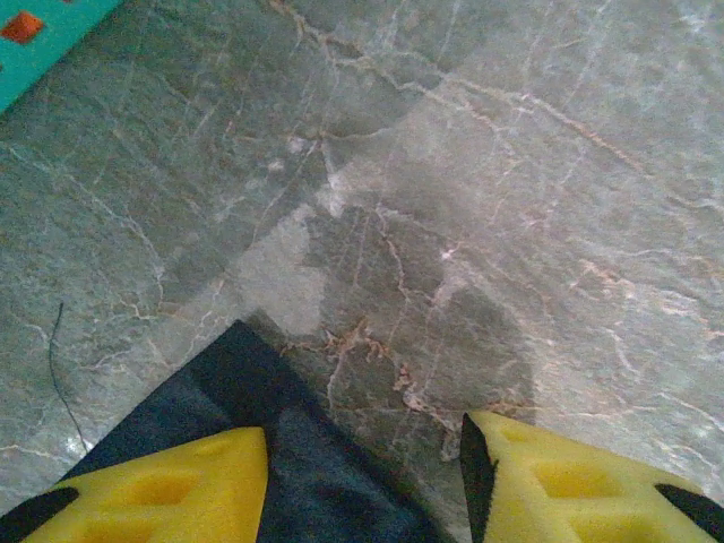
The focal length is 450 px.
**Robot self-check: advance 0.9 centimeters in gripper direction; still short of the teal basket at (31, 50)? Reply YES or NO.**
YES.

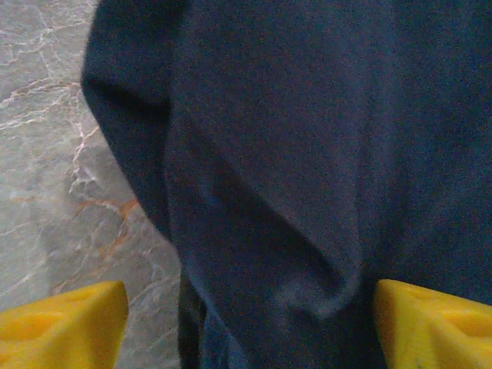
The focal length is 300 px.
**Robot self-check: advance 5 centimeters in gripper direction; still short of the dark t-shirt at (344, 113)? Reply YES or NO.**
NO.

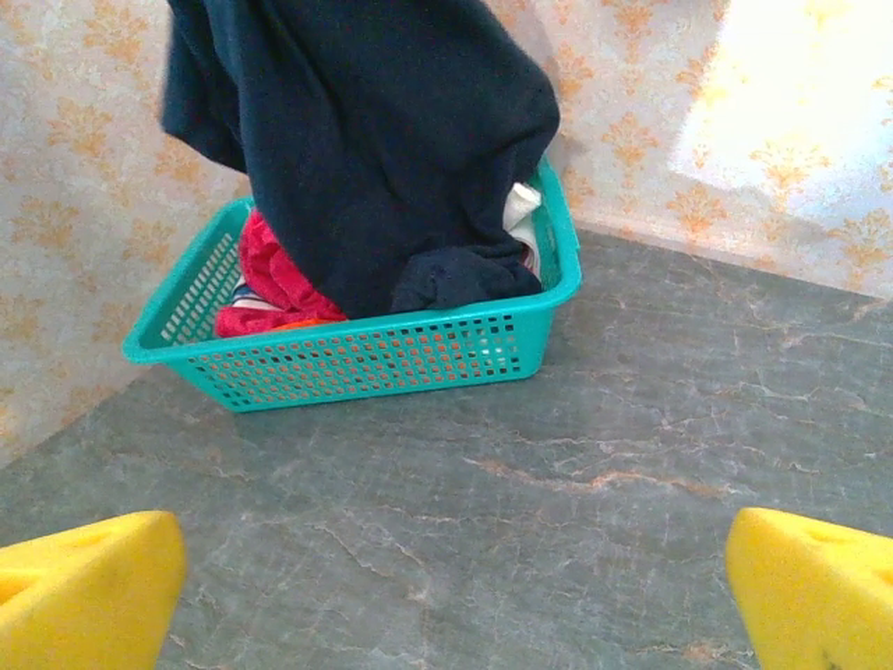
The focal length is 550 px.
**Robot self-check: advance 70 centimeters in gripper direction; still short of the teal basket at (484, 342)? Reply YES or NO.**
NO.

